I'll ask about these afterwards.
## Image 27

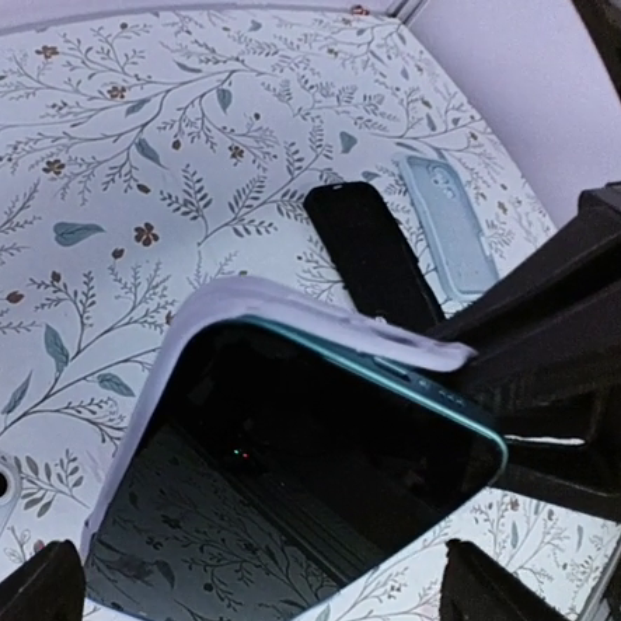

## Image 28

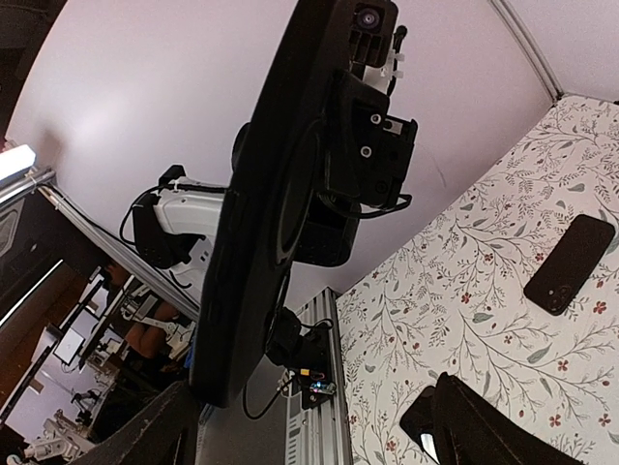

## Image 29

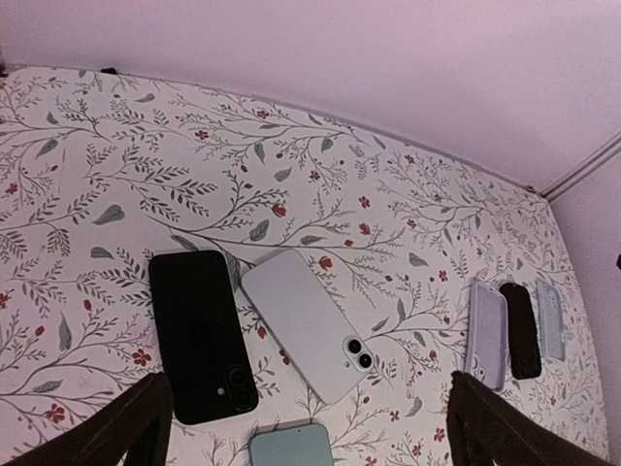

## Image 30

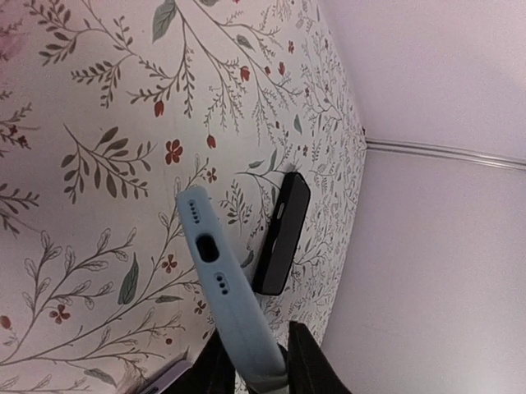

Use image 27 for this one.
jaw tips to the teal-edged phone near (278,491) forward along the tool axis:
0.4 inches
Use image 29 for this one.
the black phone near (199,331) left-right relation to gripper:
left
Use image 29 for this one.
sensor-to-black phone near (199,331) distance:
10.0 inches
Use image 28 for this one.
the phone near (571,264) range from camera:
12.9 inches
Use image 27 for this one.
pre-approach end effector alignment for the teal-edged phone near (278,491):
right 0.1 inches / up 0.6 inches
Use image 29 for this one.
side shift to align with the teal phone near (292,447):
left 0.5 inches
